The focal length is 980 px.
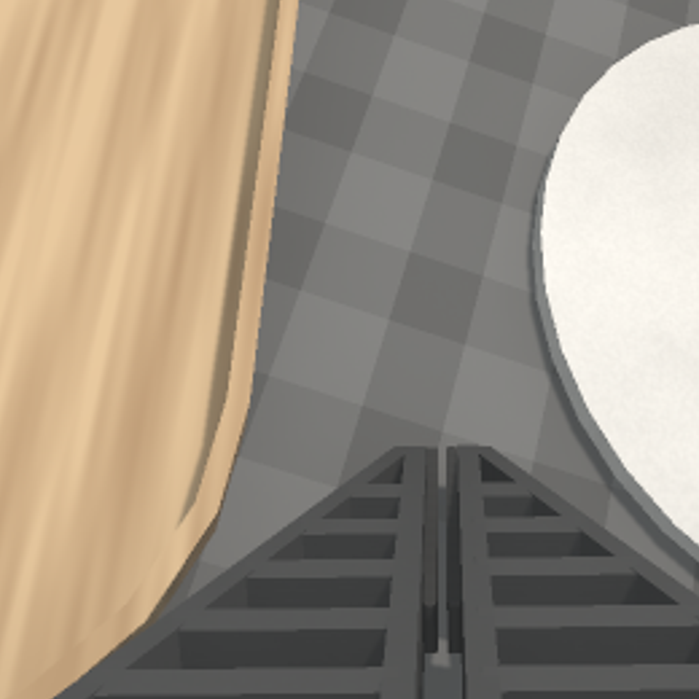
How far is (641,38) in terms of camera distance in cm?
15.9

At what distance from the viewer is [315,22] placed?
0.151 metres

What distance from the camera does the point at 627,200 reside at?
0.466 ft

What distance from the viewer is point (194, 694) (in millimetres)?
79
